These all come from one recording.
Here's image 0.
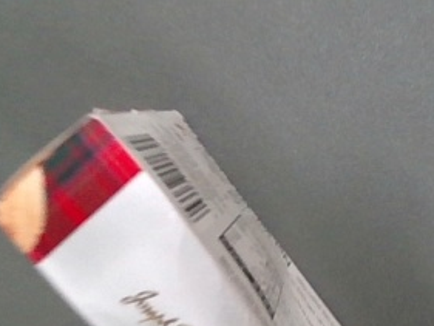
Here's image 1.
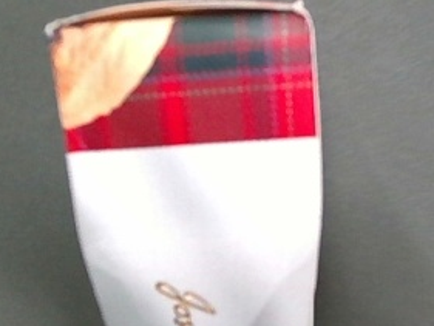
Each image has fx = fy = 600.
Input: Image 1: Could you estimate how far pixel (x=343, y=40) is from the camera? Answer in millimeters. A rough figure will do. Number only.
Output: 177
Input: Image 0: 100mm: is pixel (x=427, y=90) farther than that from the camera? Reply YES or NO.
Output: YES
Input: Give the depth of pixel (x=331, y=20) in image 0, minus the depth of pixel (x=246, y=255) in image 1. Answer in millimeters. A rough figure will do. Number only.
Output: 122
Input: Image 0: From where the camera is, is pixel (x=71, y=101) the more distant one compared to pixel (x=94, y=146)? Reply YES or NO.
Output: YES
